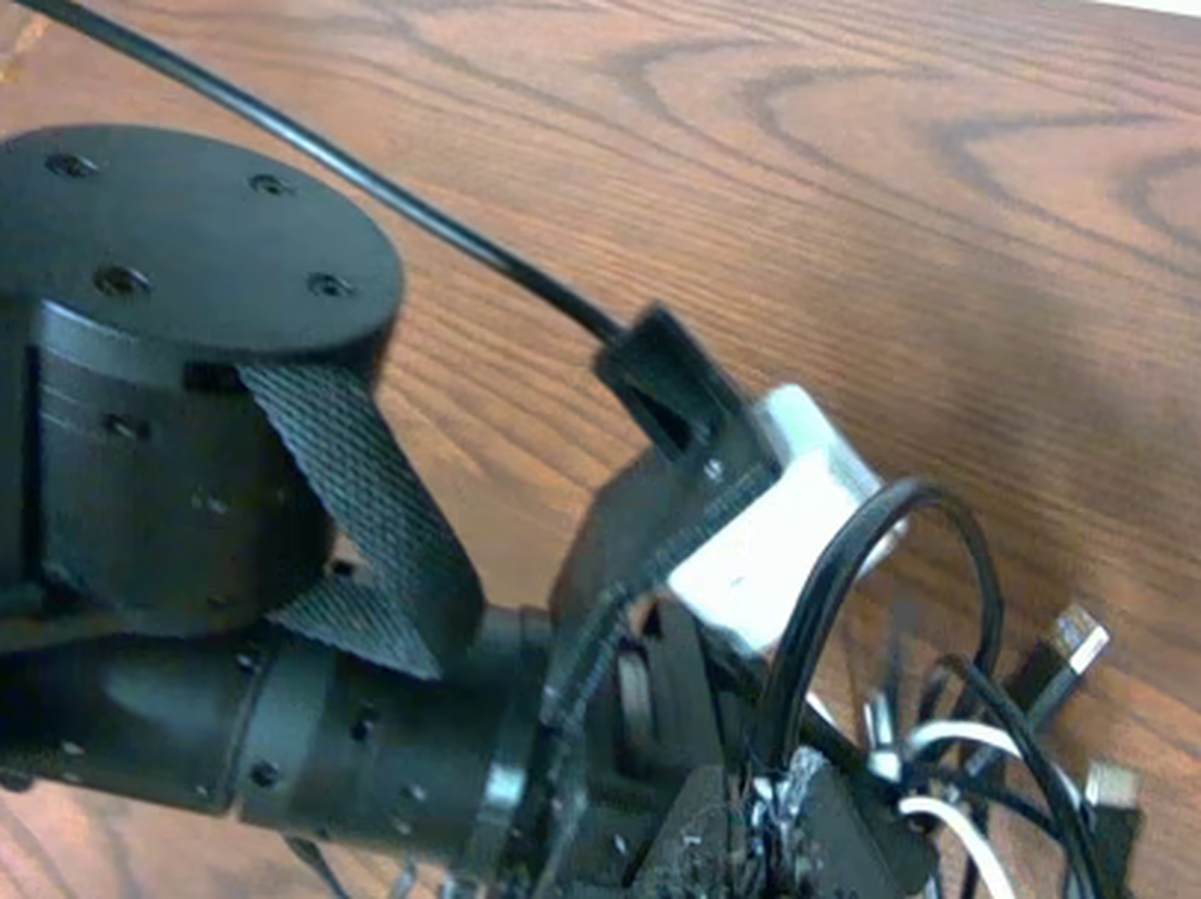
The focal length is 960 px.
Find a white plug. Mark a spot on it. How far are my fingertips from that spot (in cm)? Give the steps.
Where the fingertips would meet: at (740, 868), depth ≈ 9.5 cm
White plug: at (741, 578), depth ≈ 18.7 cm
Forward = object depth - fingertip depth = 18.7 - 9.5 = 9.2 cm
Right of the fingertips ≈ 0.0 cm
Down from the fingertips ≈ -2.3 cm
Total distance = √(forward² + right² + down²) = √(9.2² + 0.0² + (-2.3)²) = 9.5 cm
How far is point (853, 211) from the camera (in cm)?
46.5
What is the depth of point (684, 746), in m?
0.188
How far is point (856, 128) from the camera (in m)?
0.484
